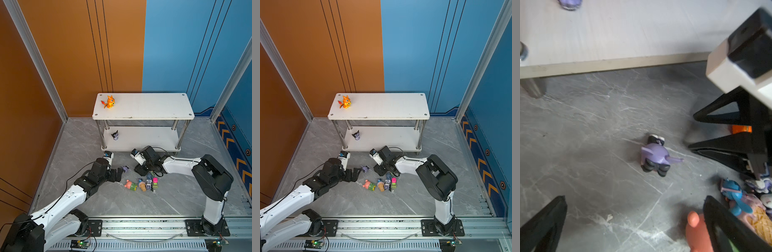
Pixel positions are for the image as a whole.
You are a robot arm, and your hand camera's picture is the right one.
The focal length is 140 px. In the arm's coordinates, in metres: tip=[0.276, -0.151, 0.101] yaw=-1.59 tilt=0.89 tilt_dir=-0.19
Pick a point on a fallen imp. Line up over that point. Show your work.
Fallen imp: at (654, 155)
Spot straight below the gripper: (618, 197)
Gap right in the picture ≈ 0.035 m
Gap up in the picture ≈ 0.042 m
Picture right, in the arm's axes = (cos(yaw), sin(yaw)) = (cos(-1.59), sin(-1.59)) = (-0.019, -1.000)
Picture up, in the arm's axes = (-sin(yaw), cos(yaw)) = (1.000, -0.019)
Move = gap right × picture right + gap up × picture up = 0.035 × (-0.019, -1.000) + 0.042 × (1.000, -0.019) = (0.041, -0.036) m
Target = tip + move = (0.276, -0.151) + (0.041, -0.036) = (0.317, -0.187) m
Distance to move = √(0.041² + (-0.036)²) = 0.055 m
Lined up to begin with (within 0.02 m)? 0.055 ≥ 0.02, so no
